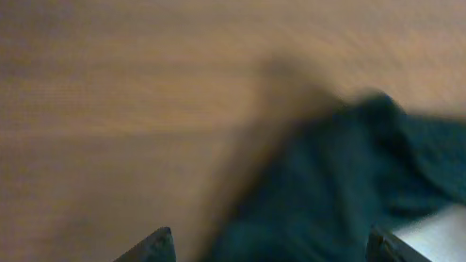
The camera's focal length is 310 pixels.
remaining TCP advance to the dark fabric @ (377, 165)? approx. 15.3 cm
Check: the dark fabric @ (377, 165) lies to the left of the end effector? no
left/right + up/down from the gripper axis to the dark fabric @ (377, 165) right: 9.1 cm / down: 6.7 cm
